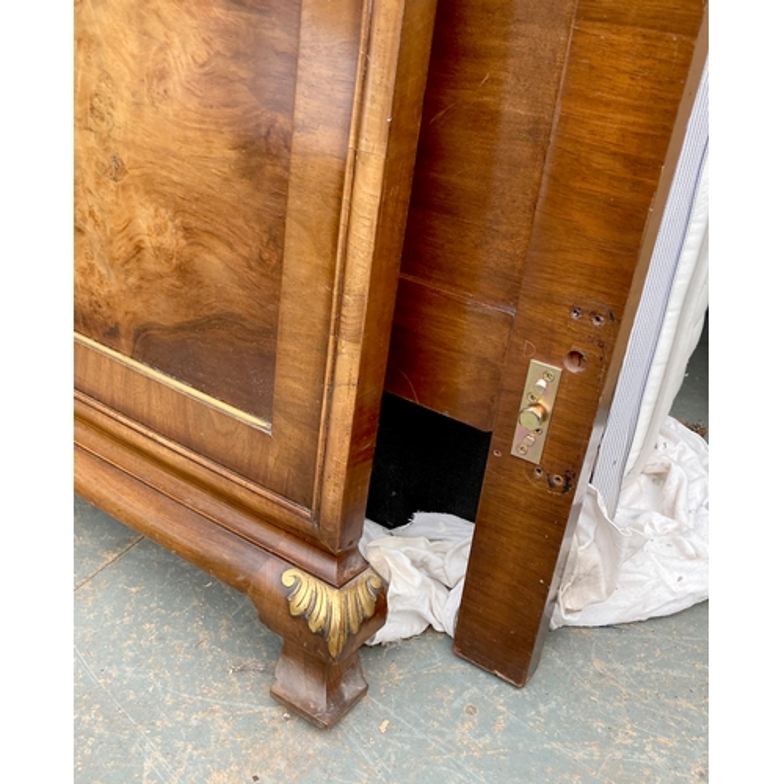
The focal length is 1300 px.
I want to know how far the brass hardware plate at 535,411 is from the carved wooden foot at 317,684. (in centimetres) Reply in plain English.
=> My estimate is 33.3 centimetres.
Do you know how wide the brass hardware plate is (centimetres)? Reply in plain English.
=> My estimate is 2.8 centimetres.
How wide must the gripper open to fit around the gold painted scroll ornament (centimetres)? Reply in plain English.
=> 8.0 centimetres
Okay, and how long is the brass hardware plate (centimetres)? Reply in plain English.
=> It's 8.7 centimetres long.
